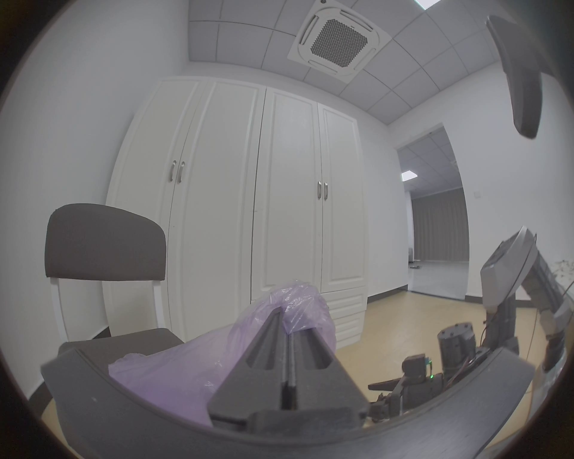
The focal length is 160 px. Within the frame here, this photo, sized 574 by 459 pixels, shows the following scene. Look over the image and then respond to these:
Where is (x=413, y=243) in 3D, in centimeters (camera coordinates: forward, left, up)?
(513.9, -508.9, -51.8)

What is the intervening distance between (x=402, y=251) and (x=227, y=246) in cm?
246.4

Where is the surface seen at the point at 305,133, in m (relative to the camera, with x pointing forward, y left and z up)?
(0.902, -0.124, 0.626)

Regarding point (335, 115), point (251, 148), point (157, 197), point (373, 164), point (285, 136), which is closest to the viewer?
point (157, 197)

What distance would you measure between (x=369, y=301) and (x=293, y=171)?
180.1cm

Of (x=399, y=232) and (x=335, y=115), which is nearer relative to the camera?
(x=335, y=115)

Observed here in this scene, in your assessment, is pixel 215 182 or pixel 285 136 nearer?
pixel 215 182

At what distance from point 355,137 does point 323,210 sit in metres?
0.730

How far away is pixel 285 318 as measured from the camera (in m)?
0.074

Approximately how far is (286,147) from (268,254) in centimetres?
61.3

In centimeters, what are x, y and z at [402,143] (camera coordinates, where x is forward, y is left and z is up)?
(205.3, -198.7, 149.5)

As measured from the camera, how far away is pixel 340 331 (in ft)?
2.887

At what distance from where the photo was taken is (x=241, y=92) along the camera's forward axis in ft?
2.522

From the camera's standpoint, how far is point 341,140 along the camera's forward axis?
3.301 feet

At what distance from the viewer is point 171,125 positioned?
2.031ft

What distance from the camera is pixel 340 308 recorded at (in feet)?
2.903

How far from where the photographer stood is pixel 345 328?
894 millimetres

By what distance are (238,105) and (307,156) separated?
0.535 m

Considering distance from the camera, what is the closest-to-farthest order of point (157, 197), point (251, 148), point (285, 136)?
point (157, 197)
point (251, 148)
point (285, 136)

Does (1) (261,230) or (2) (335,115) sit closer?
(1) (261,230)

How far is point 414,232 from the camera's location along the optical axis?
17.012 feet

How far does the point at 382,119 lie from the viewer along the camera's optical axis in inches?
84.14

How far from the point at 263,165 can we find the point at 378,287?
1.987 metres
